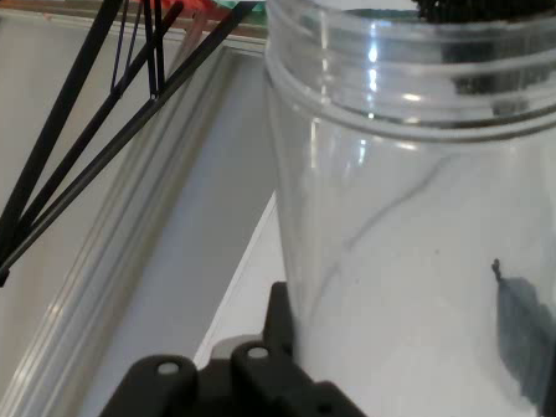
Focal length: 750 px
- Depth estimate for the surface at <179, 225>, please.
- 110.6cm
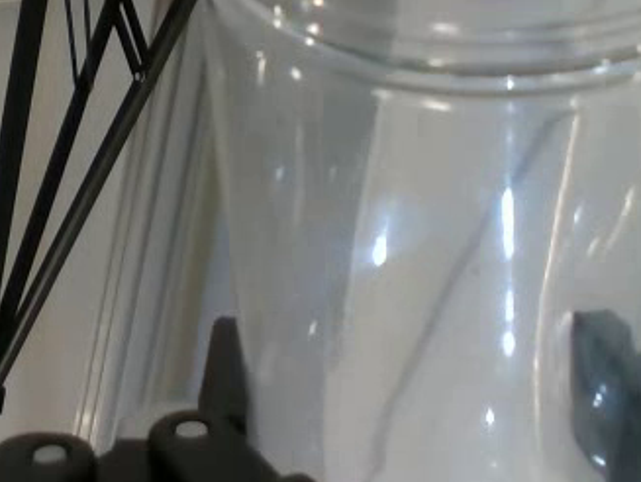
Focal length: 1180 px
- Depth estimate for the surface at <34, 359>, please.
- 150.5cm
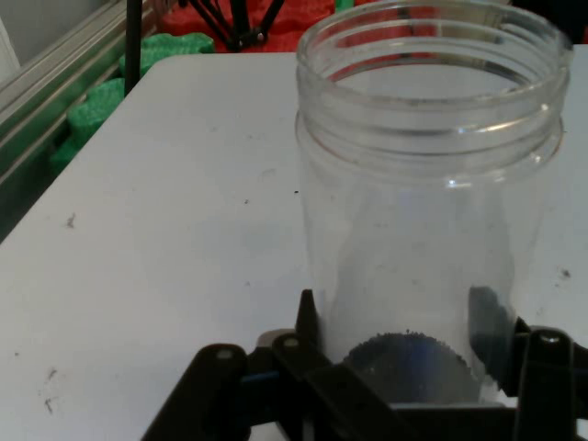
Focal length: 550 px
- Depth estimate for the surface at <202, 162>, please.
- 44.1cm
